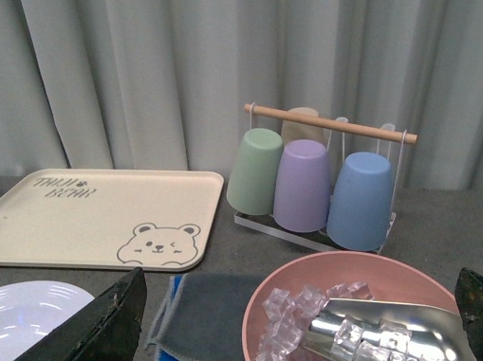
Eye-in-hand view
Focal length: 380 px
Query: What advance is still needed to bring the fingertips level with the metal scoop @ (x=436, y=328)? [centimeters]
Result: approximately 13.7 centimetres
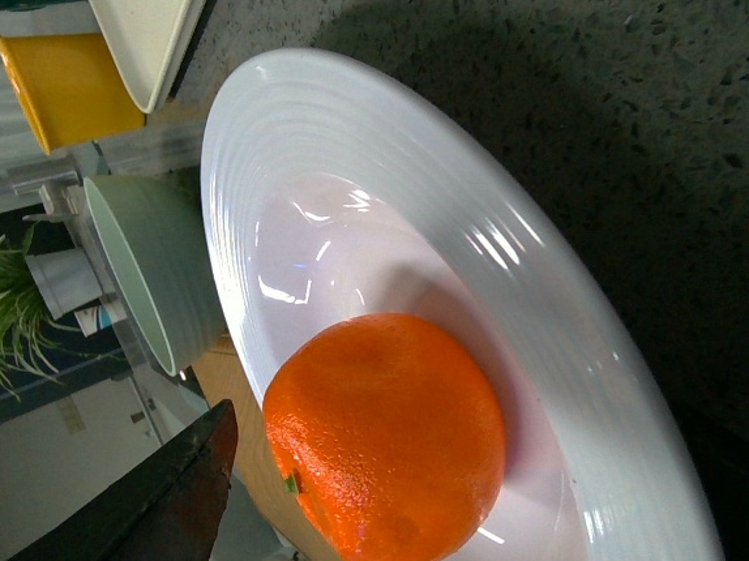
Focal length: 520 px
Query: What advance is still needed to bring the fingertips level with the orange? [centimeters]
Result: approximately 1.6 centimetres
